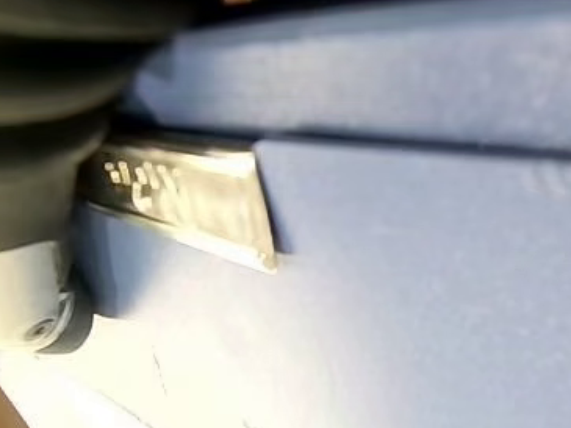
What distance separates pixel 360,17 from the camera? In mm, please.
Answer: Approximately 84 mm
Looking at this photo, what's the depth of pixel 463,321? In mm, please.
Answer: Approximately 68 mm
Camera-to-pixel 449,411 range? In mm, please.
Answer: Approximately 75 mm
